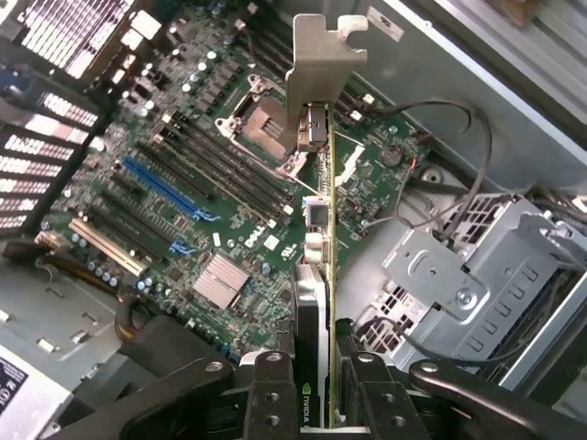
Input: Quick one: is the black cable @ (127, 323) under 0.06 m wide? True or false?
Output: true
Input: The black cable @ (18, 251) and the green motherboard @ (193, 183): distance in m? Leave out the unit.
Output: 0.160
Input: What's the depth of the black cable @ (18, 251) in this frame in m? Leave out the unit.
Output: 0.305
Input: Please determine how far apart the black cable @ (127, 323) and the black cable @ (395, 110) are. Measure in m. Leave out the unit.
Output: 0.302
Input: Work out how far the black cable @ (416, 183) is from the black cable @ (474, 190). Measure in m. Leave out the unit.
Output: 0.098
